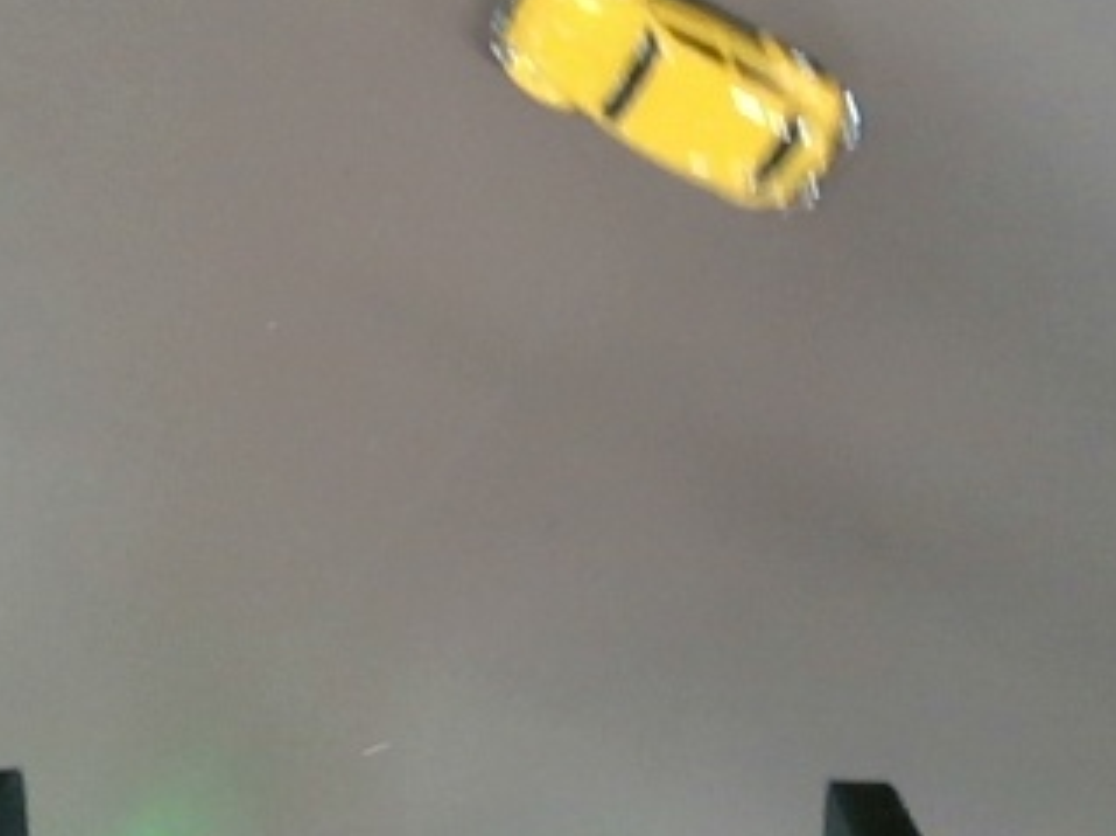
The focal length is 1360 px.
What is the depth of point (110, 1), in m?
0.42
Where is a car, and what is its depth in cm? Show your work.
Pixel: (669, 68)
Edge pixels: (633, 150), (711, 5)
Size in pixels = √((711 - 633)² + (150 - 5)²) = 165 px
Physical size ≈ 4.8 cm
Distance from the camera = focal length · physical size / size in pixels = 1360 · 4.8 / 165 = 39.6 cm
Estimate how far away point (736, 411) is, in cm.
46.7
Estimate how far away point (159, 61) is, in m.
0.42
